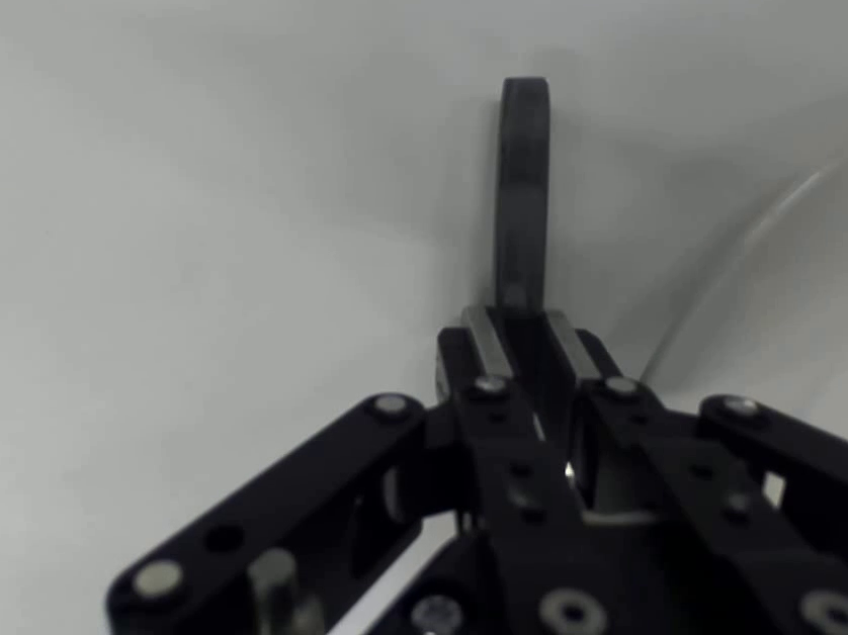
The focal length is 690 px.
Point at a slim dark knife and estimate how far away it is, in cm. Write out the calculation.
Location: (523, 180)
Edges: (517, 309), (526, 78)
Size in pixels = sqrt((526 - 517)^2 + (309 - 78)^2) = 231 px
Actual size: about 5.3 cm
Depth = focal length * actual size / size in pixels = 690 * 5.3 / 231 = 15.8 cm
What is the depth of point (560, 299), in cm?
16.9
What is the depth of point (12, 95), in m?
0.162
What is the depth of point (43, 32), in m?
0.159
